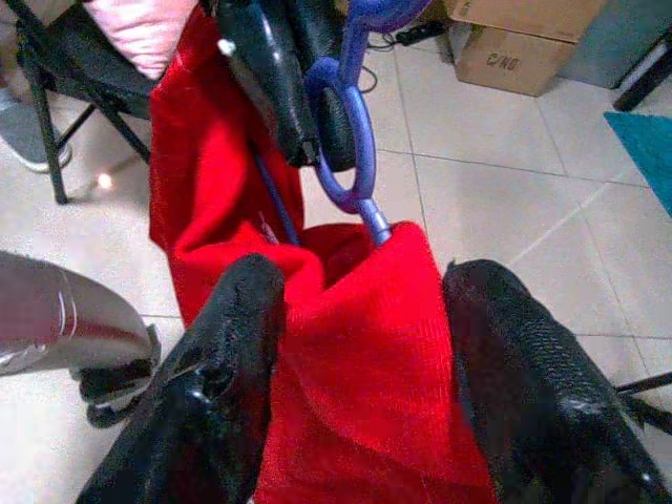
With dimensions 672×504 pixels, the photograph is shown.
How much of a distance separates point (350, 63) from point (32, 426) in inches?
36.71

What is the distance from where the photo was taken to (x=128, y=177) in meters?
1.01

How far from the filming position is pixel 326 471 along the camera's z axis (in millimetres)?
119

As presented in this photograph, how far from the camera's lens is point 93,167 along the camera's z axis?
3.298ft

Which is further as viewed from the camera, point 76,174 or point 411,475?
point 76,174

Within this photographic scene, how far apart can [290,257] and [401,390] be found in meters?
0.05

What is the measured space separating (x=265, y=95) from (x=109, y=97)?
74.9 cm

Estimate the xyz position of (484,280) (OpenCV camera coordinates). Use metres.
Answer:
(0.030, 0.006, 0.081)

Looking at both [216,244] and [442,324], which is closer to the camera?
[442,324]

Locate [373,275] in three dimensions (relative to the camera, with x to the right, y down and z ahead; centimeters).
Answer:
(0.9, 0.6, 8.8)

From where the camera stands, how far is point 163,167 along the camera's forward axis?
177mm

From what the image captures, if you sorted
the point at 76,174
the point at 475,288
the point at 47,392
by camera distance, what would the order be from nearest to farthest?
1. the point at 475,288
2. the point at 47,392
3. the point at 76,174

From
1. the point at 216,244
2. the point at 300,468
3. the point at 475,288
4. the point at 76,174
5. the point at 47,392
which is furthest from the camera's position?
the point at 76,174

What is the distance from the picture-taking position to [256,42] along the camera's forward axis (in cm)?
11.3

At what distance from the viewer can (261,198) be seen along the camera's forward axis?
0.618 ft

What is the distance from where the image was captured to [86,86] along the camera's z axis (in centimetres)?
68.1

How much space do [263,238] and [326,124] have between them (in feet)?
0.25

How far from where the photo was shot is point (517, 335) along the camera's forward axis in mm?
68

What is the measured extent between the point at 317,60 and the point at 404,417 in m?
0.09

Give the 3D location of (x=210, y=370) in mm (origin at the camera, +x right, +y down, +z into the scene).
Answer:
(-18, 18, 62)

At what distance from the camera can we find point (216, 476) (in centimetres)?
6.1

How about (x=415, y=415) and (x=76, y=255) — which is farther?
(x=76, y=255)

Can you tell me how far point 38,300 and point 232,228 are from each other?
0.827ft
